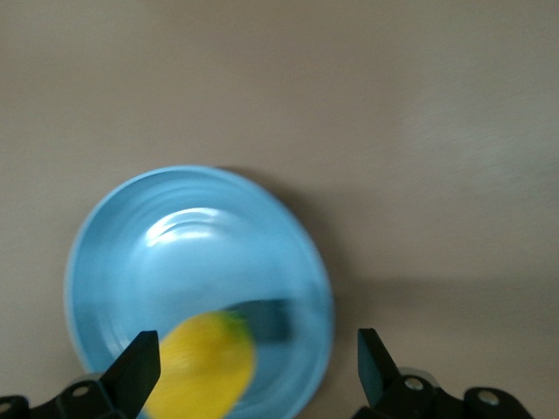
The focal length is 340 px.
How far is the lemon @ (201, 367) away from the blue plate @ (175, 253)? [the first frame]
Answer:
88 millimetres
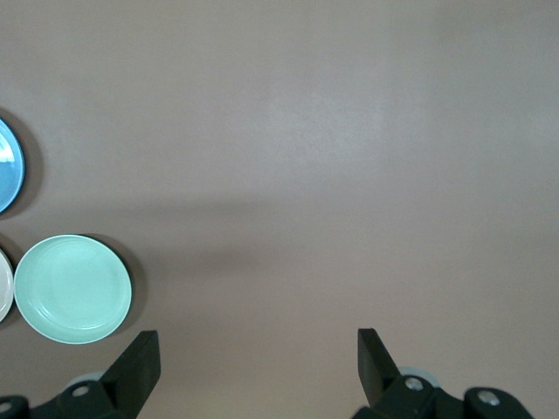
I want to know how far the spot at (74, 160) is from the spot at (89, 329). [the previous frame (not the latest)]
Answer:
134 millimetres
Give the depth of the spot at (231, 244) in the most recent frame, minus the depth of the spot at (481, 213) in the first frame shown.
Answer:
398 millimetres
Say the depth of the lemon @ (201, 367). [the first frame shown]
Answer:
190 millimetres
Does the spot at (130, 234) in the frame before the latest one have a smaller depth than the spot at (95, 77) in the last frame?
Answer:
yes
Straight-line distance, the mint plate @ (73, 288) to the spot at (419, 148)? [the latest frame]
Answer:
658 millimetres
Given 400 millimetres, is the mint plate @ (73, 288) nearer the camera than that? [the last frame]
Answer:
no
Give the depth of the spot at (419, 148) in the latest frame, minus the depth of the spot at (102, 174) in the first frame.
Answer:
316 millimetres
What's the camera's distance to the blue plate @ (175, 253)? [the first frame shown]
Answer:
249 millimetres
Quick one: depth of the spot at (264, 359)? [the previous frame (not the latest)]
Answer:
231 millimetres
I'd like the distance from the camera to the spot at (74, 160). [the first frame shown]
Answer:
273 millimetres
